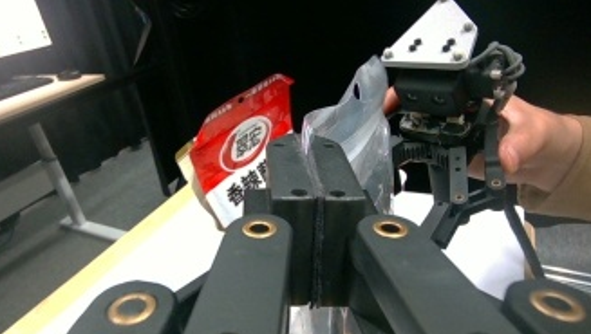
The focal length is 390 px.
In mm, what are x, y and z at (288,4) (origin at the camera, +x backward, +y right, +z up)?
(-1137, -22, 461)

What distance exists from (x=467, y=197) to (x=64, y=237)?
6.699ft

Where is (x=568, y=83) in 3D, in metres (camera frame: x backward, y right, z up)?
(-0.867, 0.577, 0.175)

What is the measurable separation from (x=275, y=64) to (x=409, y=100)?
1.007 metres

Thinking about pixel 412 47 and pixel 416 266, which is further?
pixel 412 47

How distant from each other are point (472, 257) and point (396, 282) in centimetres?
47.6

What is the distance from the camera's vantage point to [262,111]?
0.475 meters

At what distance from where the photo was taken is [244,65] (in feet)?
4.299

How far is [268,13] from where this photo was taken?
1.182 metres

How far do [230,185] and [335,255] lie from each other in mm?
403

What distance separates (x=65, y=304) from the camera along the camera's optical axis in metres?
0.488

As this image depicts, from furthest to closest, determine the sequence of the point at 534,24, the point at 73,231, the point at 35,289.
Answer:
the point at 73,231
the point at 35,289
the point at 534,24

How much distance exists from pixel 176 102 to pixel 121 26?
51.82 inches

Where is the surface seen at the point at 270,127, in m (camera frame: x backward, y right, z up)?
(-0.498, -0.033, 0.050)

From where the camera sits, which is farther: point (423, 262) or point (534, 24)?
point (534, 24)

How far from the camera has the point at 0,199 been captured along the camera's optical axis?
1.553m

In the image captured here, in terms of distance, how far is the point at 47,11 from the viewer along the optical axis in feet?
6.715

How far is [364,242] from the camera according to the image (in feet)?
0.252

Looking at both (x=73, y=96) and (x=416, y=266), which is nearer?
(x=416, y=266)

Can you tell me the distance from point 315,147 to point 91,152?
266.4cm

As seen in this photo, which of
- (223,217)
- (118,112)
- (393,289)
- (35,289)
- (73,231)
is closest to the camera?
(393,289)

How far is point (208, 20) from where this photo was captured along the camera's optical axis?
132.2 cm

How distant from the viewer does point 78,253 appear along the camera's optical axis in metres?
1.706
